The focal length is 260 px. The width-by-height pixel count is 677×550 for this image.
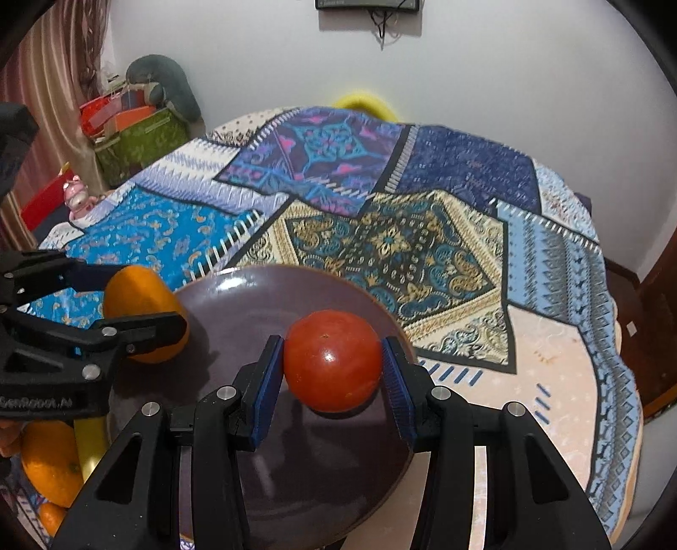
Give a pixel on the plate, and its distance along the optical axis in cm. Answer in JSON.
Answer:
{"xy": [237, 292], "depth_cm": 18.3}

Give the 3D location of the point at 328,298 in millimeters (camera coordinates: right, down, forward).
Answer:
(-1, 11, 174)

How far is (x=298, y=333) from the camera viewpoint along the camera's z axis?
12.0 centimetres

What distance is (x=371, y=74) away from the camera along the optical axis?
2.673 feet

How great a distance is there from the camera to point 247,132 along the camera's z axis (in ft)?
1.103

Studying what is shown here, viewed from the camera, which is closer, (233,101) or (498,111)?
(498,111)

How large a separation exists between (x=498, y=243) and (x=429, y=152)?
0.180 m

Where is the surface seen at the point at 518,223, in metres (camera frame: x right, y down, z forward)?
(0.214, -0.065, 0.237)

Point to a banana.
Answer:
[89, 444]

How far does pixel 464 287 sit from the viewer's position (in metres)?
0.206

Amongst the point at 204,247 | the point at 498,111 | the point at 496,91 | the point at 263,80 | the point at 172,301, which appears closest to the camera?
the point at 172,301

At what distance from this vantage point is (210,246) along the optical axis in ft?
0.698

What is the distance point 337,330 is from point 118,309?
12.3 cm

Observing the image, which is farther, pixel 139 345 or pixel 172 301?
pixel 172 301

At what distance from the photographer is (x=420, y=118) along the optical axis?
89.8cm

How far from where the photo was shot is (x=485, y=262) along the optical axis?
22.0cm

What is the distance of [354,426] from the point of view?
124 millimetres

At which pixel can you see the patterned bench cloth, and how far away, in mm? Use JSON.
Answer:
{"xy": [381, 237], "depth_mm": 231}

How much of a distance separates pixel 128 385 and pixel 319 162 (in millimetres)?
322

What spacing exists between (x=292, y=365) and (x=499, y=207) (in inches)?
11.10
